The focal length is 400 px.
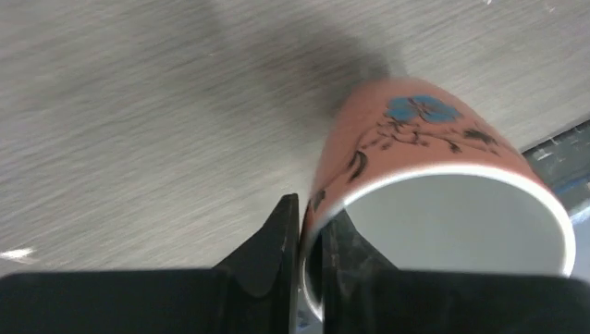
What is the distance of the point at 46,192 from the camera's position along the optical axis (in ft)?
0.612

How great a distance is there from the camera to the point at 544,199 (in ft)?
0.362

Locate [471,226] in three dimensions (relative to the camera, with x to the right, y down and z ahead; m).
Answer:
(0.068, 0.023, 0.151)

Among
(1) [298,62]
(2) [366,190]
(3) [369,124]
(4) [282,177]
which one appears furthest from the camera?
(4) [282,177]

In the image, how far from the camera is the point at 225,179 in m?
0.215

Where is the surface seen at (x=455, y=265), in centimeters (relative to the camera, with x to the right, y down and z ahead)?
(6.3, 3.8, 15.4)

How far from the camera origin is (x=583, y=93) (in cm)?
28.0

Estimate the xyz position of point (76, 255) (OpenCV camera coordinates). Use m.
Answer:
(-0.112, 0.046, 0.212)

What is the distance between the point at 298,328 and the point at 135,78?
229 mm

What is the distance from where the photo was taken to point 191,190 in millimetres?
213

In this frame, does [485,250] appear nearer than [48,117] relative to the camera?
Yes

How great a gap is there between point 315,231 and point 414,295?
79 mm

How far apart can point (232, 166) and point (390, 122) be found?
10.6 centimetres

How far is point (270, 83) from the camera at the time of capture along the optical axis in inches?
7.59

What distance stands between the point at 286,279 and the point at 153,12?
0.126 meters

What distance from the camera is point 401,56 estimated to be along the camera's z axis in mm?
209

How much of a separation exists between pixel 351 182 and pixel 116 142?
0.406ft

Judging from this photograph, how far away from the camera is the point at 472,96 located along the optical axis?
0.797ft

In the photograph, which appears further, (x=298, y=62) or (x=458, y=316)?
(x=298, y=62)

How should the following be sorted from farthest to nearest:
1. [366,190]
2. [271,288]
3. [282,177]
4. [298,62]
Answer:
[282,177], [298,62], [366,190], [271,288]

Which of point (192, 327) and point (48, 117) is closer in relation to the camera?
point (192, 327)

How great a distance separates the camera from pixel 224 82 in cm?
18.5

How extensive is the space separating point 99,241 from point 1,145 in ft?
0.217
